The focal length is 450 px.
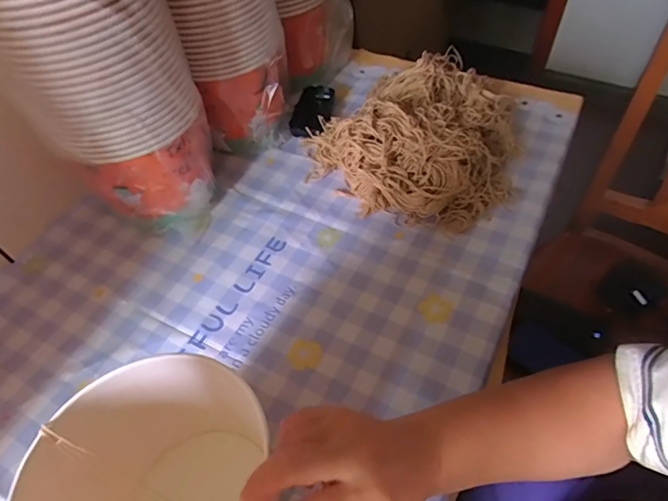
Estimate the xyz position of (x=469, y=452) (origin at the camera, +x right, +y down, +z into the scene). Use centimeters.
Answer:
(9.4, 14.1, 31.4)

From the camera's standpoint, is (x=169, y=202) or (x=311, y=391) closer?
(x=311, y=391)

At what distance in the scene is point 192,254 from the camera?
572mm

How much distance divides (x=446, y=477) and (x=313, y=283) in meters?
0.273

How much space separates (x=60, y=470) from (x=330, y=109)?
0.601 metres

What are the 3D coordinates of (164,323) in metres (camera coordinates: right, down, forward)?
(-0.191, 0.082, 0.515)

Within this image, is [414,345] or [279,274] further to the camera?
[279,274]

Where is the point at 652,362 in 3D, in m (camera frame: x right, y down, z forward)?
(0.232, 0.081, 0.325)

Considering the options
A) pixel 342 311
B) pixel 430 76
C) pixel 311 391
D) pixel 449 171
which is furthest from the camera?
pixel 430 76

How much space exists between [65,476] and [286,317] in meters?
0.252

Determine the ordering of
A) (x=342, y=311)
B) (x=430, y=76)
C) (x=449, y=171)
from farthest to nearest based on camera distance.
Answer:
(x=430, y=76) → (x=449, y=171) → (x=342, y=311)

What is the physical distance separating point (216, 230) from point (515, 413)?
415 millimetres

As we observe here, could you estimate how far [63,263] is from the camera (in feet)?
1.915

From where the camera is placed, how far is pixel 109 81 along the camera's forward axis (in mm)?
421

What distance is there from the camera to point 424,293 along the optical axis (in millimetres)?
510

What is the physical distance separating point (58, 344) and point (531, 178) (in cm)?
61.9

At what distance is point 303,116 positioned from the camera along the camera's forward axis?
0.743 meters

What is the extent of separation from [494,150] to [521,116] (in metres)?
0.108

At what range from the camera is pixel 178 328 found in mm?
510

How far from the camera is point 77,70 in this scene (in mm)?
401

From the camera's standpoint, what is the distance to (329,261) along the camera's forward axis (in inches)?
21.55

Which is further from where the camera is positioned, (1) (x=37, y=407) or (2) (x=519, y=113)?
(2) (x=519, y=113)

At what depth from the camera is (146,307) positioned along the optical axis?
0.530 meters
